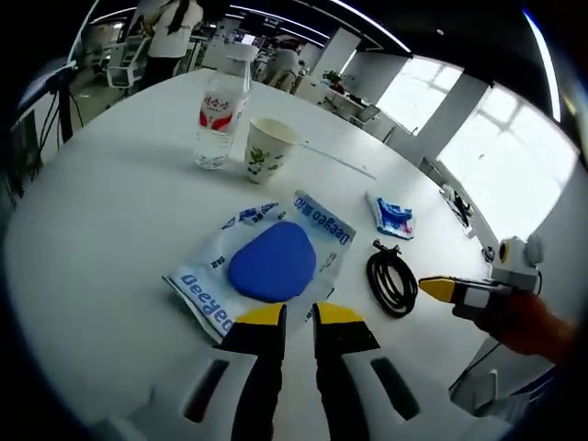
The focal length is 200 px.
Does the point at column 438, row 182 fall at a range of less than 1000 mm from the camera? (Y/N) N.
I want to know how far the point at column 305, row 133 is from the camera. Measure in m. 0.500 m.
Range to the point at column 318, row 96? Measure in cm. 272.8 cm.
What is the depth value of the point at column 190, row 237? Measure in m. 0.176 m.
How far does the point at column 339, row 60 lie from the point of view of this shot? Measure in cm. 409.6 cm.
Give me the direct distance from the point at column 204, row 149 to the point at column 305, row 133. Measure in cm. 34.3 cm.
